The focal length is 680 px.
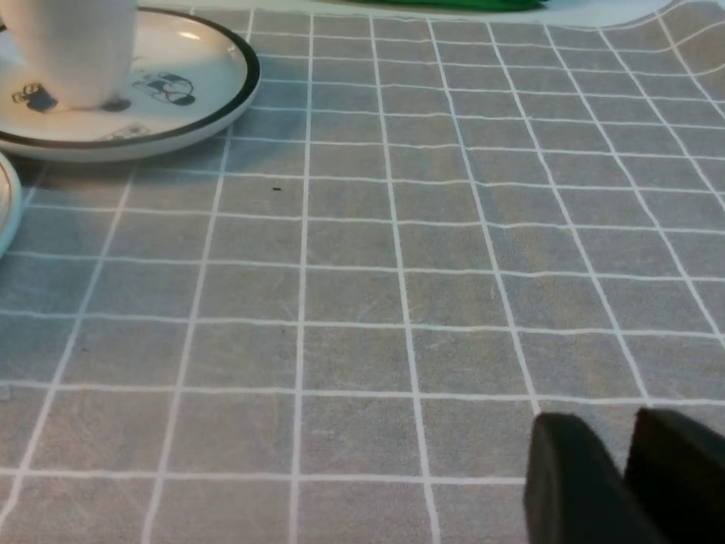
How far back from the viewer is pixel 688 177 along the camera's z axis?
0.432 meters

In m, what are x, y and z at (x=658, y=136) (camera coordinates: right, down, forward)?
(0.199, -0.091, 0.467)

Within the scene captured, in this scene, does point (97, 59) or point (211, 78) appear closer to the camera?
point (97, 59)

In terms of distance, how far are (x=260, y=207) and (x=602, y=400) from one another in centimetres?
20.0

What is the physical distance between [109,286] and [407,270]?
0.144 m

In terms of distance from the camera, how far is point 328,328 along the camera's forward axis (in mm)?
313

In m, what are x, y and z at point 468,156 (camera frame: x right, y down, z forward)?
(0.067, -0.072, 0.432)

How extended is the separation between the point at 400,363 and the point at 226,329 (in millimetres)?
80

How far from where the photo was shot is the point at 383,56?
529 mm

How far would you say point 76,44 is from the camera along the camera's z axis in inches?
15.23

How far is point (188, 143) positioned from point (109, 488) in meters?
0.209

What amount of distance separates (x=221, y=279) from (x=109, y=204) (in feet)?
0.283

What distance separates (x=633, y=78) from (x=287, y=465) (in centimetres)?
42.2

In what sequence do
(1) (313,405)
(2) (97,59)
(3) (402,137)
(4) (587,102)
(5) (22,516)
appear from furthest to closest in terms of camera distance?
1. (4) (587,102)
2. (3) (402,137)
3. (2) (97,59)
4. (1) (313,405)
5. (5) (22,516)

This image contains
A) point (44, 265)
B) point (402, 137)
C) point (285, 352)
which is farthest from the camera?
point (402, 137)

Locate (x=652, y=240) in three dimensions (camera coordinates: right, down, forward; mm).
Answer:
(160, -17, 380)

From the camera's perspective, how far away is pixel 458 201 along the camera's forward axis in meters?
0.395

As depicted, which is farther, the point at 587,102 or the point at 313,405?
the point at 587,102

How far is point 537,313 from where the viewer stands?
0.331 m

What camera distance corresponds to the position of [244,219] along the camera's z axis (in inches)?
14.45

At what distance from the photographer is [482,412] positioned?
0.284 metres

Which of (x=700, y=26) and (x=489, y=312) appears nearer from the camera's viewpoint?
(x=489, y=312)

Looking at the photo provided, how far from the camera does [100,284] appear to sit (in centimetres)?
32.3
